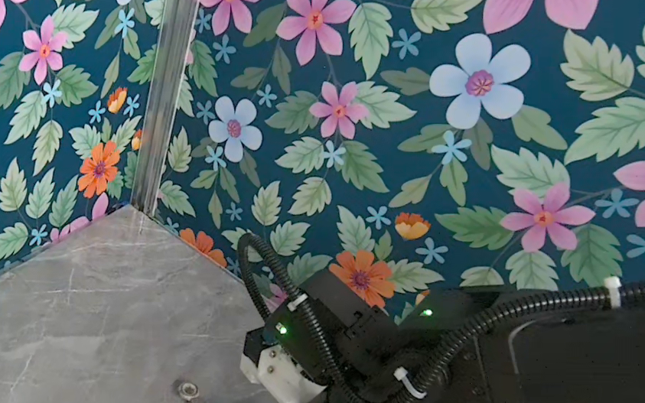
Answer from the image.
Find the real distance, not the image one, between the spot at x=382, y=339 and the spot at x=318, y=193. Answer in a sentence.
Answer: The distance is about 351 mm.
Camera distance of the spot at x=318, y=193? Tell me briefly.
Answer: Approximately 738 mm.
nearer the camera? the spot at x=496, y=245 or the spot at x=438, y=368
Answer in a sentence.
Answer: The closer one is the spot at x=438, y=368.
